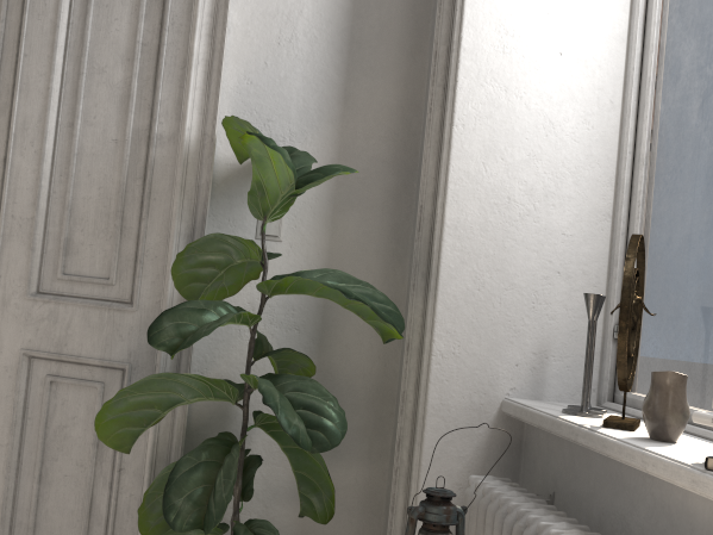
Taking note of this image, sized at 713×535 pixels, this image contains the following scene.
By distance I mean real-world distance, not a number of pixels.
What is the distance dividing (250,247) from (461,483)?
83 cm

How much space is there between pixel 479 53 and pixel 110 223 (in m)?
1.20

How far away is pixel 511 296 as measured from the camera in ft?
9.39

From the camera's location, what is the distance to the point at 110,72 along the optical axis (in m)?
3.18

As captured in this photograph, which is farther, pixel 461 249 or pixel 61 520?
pixel 61 520

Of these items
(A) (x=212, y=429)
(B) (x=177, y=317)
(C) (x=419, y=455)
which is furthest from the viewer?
(A) (x=212, y=429)

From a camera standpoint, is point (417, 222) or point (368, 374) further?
point (368, 374)

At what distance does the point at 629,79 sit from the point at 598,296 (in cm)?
68

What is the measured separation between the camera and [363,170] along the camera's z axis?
3.17m

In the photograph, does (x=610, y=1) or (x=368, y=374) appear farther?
(x=368, y=374)

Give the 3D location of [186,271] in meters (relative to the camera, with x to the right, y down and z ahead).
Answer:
(-0.48, 0.01, 2.94)

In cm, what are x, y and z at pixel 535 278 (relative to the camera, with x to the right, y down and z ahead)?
(47, 3, 287)

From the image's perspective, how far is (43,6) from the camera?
127 inches

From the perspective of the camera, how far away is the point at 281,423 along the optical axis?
8.08 ft

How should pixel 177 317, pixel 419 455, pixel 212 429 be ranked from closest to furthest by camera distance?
pixel 177 317, pixel 419 455, pixel 212 429

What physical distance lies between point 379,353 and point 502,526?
0.85 meters

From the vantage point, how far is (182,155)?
3.07 meters

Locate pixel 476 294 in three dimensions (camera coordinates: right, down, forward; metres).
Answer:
(0.32, 0.07, 2.84)

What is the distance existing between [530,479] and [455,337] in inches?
16.0

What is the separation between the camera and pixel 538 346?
9.42 feet

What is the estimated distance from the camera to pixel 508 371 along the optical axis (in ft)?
9.37

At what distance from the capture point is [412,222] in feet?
10.5

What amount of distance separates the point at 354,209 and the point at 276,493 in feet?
2.85
